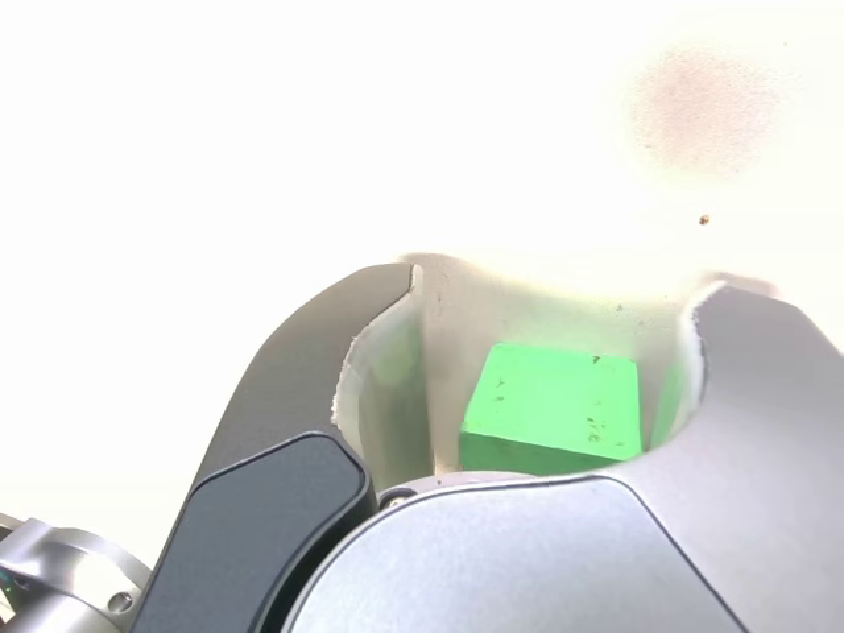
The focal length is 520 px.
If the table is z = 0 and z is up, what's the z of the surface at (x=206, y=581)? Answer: 0.099 metres.
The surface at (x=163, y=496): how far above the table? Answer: 0.000 metres.
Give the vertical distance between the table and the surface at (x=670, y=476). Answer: 0.076 metres.
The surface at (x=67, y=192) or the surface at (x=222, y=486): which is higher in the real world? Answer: The surface at (x=222, y=486).
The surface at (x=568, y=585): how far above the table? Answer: 0.091 metres.
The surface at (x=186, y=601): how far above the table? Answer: 0.102 metres.
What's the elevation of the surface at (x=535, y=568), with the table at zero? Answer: 0.091 metres.
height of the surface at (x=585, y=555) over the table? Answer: 0.088 metres.
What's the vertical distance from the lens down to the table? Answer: 0.126 metres.
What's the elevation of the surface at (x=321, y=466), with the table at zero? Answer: 0.082 metres.
